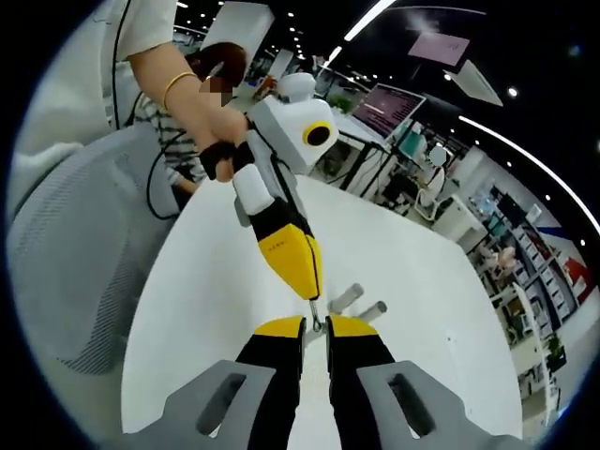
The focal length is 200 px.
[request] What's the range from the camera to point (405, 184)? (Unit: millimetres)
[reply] about 2183 millimetres
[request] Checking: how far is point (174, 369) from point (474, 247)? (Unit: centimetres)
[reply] about 422.4 centimetres
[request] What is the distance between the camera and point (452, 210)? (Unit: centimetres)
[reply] about 280.3 centimetres
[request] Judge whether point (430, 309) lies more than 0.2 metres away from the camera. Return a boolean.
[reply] true
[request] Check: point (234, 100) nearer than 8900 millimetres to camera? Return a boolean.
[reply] true
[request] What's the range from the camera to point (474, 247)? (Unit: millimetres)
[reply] about 2806 millimetres
